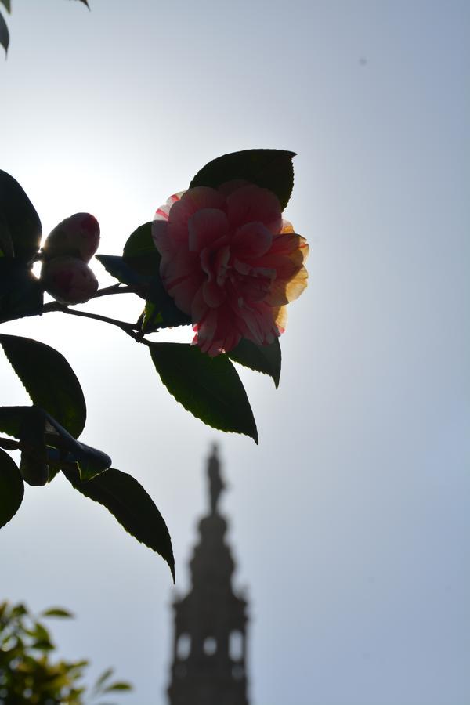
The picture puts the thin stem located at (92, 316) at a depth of 59 centimeters.
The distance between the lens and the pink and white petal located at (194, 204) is 58 centimeters.
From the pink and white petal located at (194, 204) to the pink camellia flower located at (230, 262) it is 4 centimeters.
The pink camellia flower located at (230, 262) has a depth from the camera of 58 centimeters.
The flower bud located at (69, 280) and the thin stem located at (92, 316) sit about 6 centimeters from each other.
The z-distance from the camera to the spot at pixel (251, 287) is 59 centimeters.
